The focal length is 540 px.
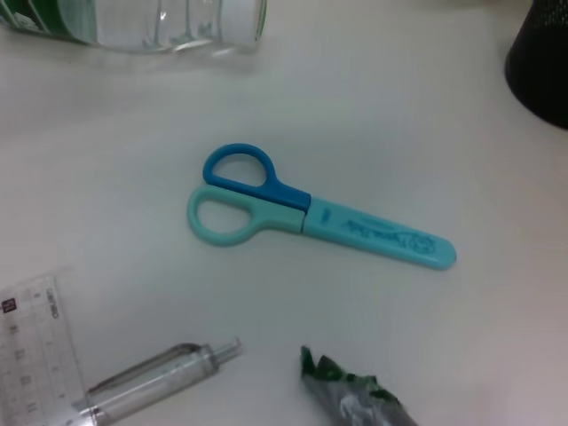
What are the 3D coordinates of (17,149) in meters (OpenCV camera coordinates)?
(-0.134, -0.032, 0.267)

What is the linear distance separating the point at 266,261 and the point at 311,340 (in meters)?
0.041

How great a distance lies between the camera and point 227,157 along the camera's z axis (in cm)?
26.9

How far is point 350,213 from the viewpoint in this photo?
9.74 inches

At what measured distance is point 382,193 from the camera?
0.262 metres

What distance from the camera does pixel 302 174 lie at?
0.267 meters

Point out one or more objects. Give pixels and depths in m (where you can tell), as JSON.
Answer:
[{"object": "ruler", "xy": [35, 339], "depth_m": 0.205}, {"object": "bottle", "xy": [161, 21], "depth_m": 0.293}, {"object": "blue scissors", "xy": [311, 210], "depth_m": 0.247}, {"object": "black mesh pen holder", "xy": [541, 60]}]

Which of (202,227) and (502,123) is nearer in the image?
(202,227)

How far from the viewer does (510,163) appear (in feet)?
0.901

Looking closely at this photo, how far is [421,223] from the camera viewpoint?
25.4 centimetres

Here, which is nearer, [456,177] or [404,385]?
[404,385]

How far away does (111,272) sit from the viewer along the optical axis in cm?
23.5

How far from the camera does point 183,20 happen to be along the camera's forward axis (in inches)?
11.62

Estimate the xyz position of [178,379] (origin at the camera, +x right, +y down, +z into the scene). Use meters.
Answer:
(-0.042, 0.063, 0.205)

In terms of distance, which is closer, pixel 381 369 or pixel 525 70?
pixel 381 369

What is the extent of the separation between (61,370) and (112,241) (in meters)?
0.062

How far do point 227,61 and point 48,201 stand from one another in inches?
4.88

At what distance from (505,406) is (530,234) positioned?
83mm
